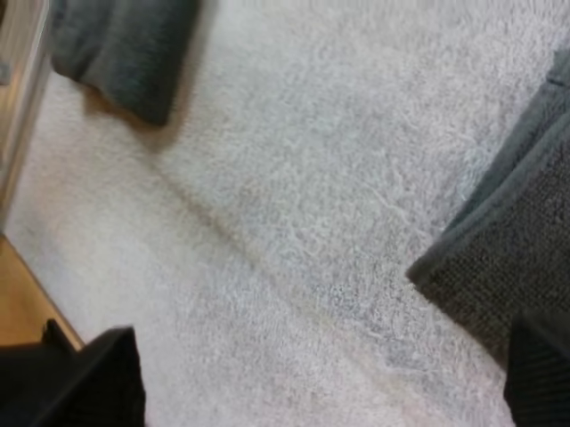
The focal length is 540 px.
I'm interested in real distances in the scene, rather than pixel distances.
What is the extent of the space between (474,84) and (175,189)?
204mm

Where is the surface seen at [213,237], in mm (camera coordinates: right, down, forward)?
(-49, 10, 337)

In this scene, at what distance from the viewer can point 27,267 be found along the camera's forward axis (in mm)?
483

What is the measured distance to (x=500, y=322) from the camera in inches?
8.51

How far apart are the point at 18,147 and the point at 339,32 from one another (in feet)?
1.166

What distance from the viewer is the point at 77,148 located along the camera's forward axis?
0.438 meters

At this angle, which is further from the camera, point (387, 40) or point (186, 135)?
point (186, 135)

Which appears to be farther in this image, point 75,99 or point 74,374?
point 75,99

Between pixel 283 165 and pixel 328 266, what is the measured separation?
0.062 m

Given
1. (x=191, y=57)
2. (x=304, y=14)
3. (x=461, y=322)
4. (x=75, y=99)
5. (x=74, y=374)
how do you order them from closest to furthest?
1. (x=74, y=374)
2. (x=461, y=322)
3. (x=304, y=14)
4. (x=191, y=57)
5. (x=75, y=99)

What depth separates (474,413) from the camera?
0.234 meters

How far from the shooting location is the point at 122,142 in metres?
0.399

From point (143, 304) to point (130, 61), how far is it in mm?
164

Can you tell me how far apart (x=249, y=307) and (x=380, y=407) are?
0.095 m

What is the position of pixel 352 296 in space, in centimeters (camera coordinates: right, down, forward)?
(3.1, 3.8, 27.3)

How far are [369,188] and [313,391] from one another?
0.112 meters

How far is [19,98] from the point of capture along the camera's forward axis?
1.610ft

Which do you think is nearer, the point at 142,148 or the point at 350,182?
the point at 350,182

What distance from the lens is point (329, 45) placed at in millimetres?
281

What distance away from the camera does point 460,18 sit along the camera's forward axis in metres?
0.238

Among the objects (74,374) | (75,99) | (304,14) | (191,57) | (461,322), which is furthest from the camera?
(75,99)

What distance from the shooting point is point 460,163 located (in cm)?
23.8

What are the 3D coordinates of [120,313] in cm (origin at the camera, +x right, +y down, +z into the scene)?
(-12.4, 6.7, 39.6)
